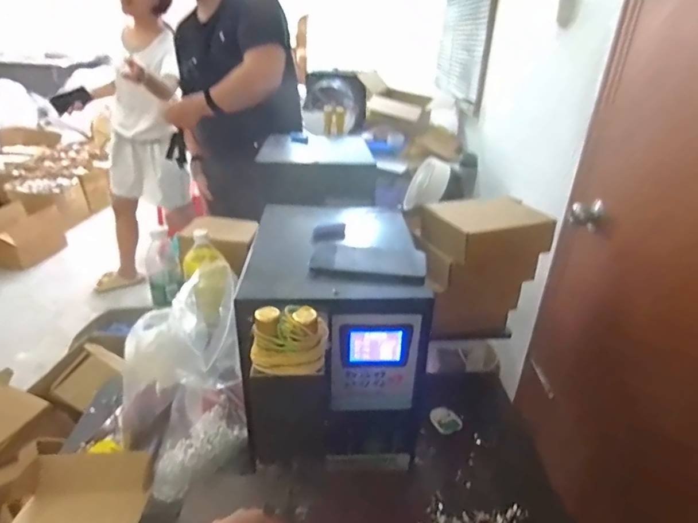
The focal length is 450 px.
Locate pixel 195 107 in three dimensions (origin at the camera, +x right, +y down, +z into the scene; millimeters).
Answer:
(-482, -486, 1457)

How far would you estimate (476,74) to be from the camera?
6.749ft

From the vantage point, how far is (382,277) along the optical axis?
0.546m

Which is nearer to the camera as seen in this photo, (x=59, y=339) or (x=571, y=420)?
(x=571, y=420)

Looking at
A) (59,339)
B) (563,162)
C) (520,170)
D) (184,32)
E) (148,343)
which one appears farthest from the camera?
(59,339)

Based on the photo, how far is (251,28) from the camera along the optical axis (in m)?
1.439

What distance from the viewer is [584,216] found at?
3.222 ft

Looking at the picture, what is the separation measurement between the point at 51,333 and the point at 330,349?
2.133m

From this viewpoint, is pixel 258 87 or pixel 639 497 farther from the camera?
pixel 258 87

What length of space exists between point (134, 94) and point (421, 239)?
1.561 m

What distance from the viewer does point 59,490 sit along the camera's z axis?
66.6 centimetres

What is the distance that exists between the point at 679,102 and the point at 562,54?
3.499 feet

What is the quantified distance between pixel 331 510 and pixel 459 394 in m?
0.367

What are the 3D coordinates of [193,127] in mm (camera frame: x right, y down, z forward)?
(-508, -440, 1516)

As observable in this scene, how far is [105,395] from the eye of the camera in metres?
0.870

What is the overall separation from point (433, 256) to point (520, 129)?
125.4cm

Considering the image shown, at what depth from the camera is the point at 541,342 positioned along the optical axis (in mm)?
1237

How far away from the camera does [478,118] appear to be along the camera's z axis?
6.760ft

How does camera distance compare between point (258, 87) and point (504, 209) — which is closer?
point (504, 209)

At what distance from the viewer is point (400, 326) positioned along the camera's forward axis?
54.5cm

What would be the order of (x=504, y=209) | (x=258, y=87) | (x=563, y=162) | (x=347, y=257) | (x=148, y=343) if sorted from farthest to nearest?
(x=563, y=162)
(x=258, y=87)
(x=504, y=209)
(x=148, y=343)
(x=347, y=257)

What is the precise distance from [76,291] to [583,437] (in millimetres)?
2436

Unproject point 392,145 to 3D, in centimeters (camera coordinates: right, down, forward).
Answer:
(21.2, -56.0, 217.1)
